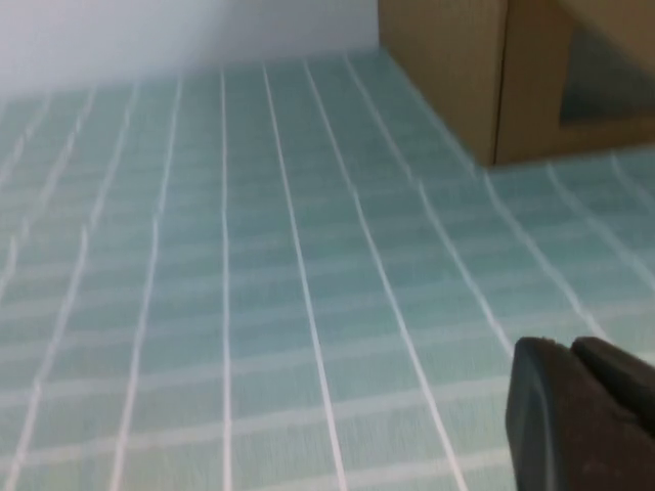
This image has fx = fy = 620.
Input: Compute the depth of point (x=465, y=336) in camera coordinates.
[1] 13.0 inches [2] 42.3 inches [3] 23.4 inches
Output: [1] 13.0 inches
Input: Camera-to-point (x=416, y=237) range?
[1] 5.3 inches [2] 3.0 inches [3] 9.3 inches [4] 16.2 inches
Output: [4] 16.2 inches
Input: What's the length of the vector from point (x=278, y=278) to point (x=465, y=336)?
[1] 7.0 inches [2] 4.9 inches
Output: [2] 4.9 inches
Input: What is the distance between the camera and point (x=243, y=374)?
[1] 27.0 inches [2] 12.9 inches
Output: [2] 12.9 inches
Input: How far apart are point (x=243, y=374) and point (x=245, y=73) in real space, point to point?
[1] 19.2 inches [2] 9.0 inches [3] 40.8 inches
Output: [1] 19.2 inches
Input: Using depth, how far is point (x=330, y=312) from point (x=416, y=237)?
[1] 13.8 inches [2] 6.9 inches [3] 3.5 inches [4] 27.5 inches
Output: [3] 3.5 inches
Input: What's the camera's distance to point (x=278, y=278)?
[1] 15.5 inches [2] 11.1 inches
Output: [1] 15.5 inches
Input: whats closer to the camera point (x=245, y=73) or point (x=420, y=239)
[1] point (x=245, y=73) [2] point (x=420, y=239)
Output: [2] point (x=420, y=239)
